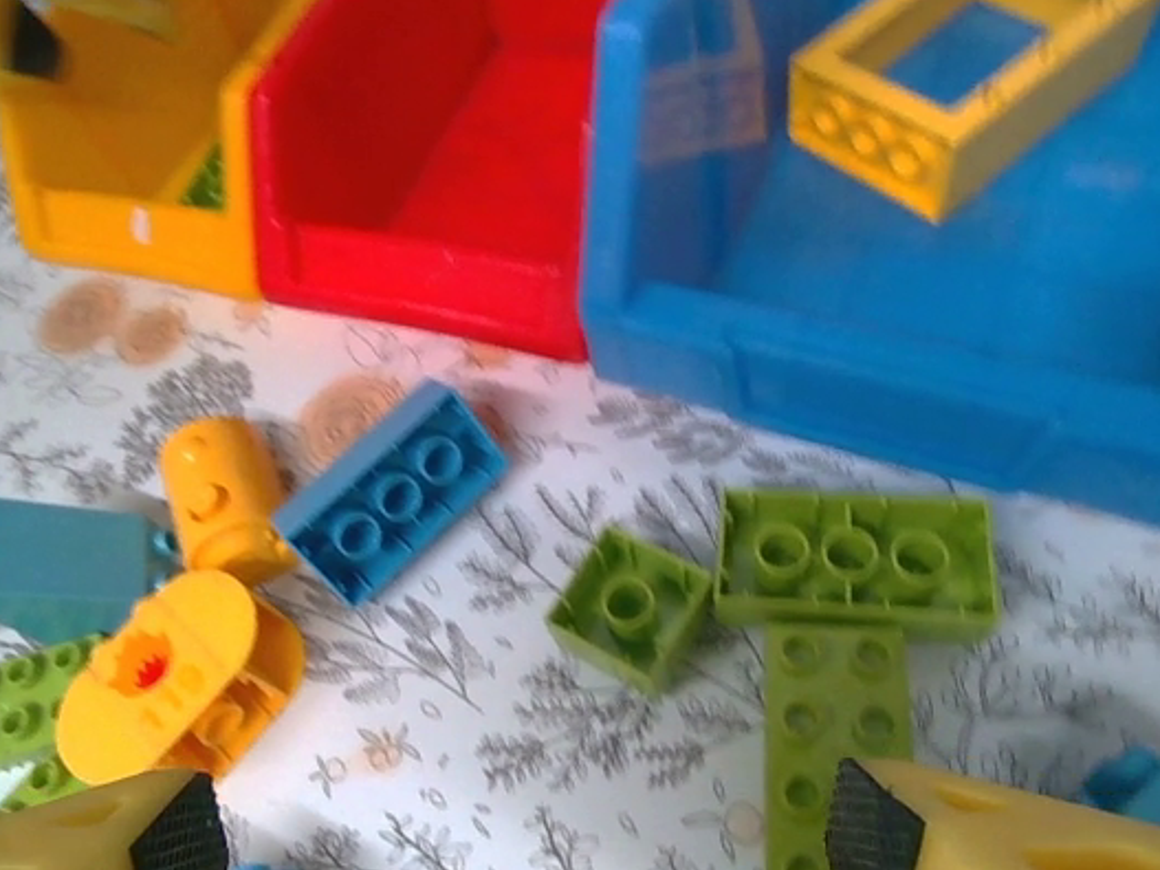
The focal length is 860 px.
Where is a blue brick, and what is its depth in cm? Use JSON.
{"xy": [428, 461], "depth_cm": 25.4}
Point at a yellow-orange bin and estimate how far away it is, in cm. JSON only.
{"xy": [104, 148], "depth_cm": 35.0}
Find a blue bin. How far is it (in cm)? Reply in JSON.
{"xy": [1009, 377], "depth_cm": 18.5}
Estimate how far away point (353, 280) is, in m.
0.275
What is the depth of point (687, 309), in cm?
21.4
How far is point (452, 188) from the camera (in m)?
0.335
